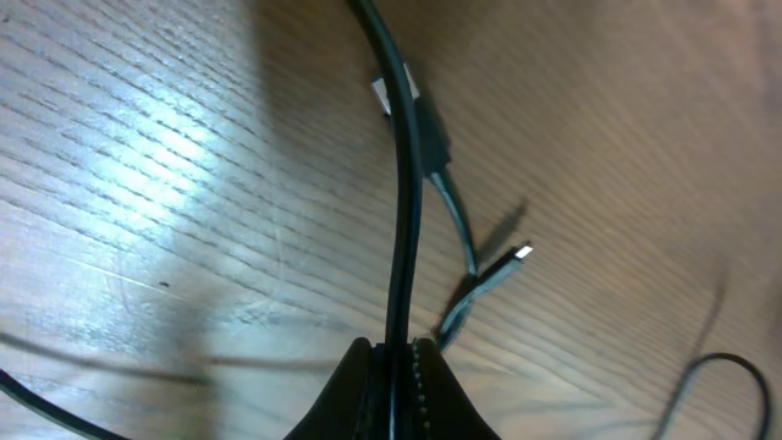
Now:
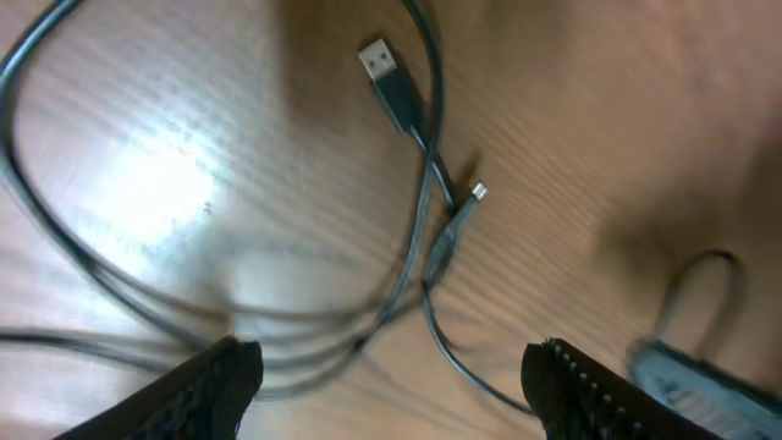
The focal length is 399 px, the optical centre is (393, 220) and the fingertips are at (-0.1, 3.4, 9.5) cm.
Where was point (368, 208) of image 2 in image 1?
[368, 272]
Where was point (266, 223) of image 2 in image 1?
[240, 293]
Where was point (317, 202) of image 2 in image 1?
[302, 268]
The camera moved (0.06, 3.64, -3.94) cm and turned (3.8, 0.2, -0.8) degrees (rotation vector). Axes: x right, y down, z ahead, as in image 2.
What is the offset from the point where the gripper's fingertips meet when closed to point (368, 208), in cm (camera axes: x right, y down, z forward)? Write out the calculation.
Same point in image 1: (368, 272)
Lens distortion: small
Corrected for the turn = (368, 272) rotated by (-3.8, -0.2, 0.8) degrees = (365, 299)
Disparity in y = 299 - 208 = 91 px
Pixels from centre = 299 - 220 = 79 px
Depth = (focal length · move down - pixels from centre · move ahead) / disparity = (399 · 3.64 - 79 · (-3.94)) / 91 = (1452.36 - (-311.26)) / 91 = 1763.62 / 91 = 19.4 cm
Right of the camera = (x - centre x) · depth / focal length = (368 - 393) · 19.4 / 399 = -1.2 cm
Down from the camera = (y - centre y) · depth / focal length = (208 - 220) · 19.4 / 399 = -0.6 cm
From the fingertips = (right, down, depth) - fingertips = (-1.2, -0.6, 19.4) - (-0.1, 3.4, 9.5) = (-1.1, -4.0, 9.9) cm
Between the fingers? no
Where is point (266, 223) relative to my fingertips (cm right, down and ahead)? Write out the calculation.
Same point in image 1: (240, 293)
Lens distortion: small
Corrected for the turn = (240, 293) rotated by (-3.8, -0.2, 0.8) degrees = (235, 319)
Disparity in y = 319 - 223 = 96 px
Pixels from centre = 319 - 220 = 99 px
Depth = (focal length · move down - pixels from centre · move ahead) / disparity = (399 · 3.64 - 99 · (-3.94)) / 96 = (1452.36 - (-390.06)) / 96 = 1842.42 / 96 = 19.2 cm
Right of the camera = (x - centre x) · depth / focal length = (266 - 393) · 19.2 / 399 = -6.1 cm
Down from the camera = (y - centre y) · depth / focal length = (223 - 220) · 19.2 / 399 = 0.1 cm
From the fingertips = (right, down, depth) - fingertips = (-6.1, 0.1, 19.2) - (-0.1, 3.4, 9.5) = (-6.0, -3.3, 9.7) cm
Between the fingers? no
